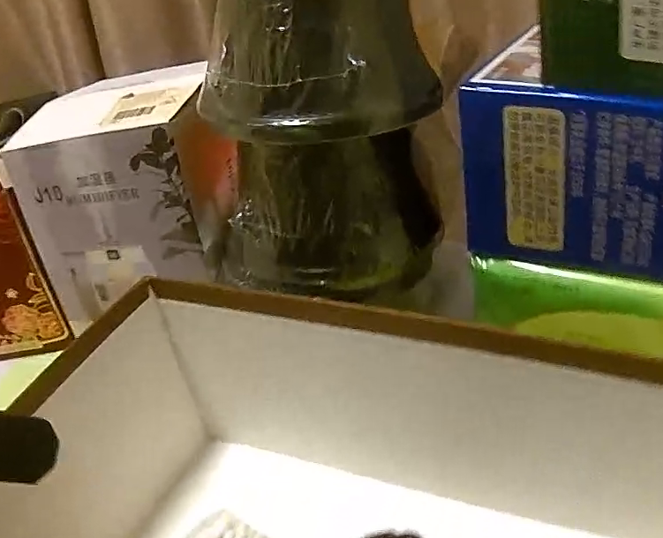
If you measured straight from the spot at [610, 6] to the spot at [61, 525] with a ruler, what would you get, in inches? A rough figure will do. 13
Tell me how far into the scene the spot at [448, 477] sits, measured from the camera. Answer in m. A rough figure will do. 0.30
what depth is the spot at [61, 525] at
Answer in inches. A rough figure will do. 11
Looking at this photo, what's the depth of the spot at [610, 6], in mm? 244
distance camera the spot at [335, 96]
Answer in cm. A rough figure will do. 29
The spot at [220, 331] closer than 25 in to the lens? Yes
